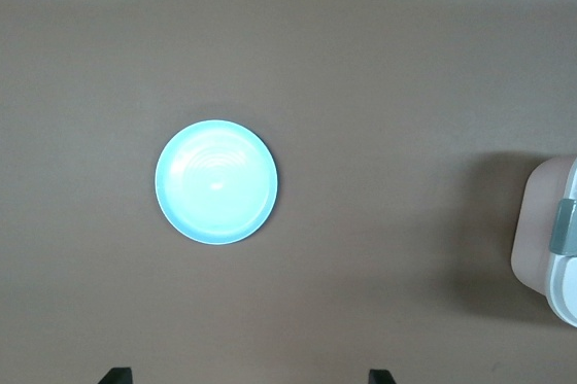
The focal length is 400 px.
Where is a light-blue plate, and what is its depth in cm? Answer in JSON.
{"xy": [215, 172], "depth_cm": 60.2}
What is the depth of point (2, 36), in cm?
59.6
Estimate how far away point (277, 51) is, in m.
0.58
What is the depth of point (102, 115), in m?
0.61
